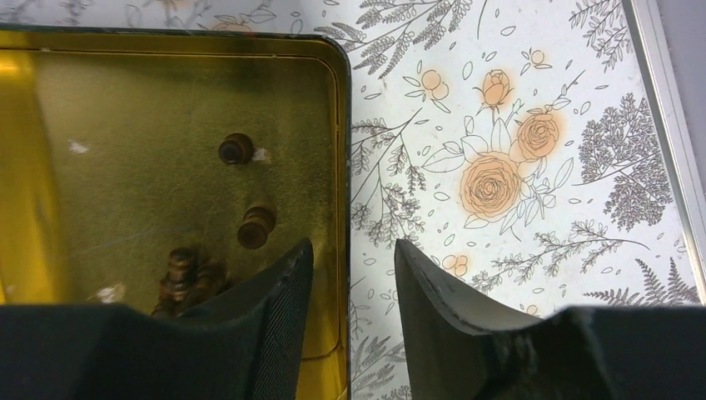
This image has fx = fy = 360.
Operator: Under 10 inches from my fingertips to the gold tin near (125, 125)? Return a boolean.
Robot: true
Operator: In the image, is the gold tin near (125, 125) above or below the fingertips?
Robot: above
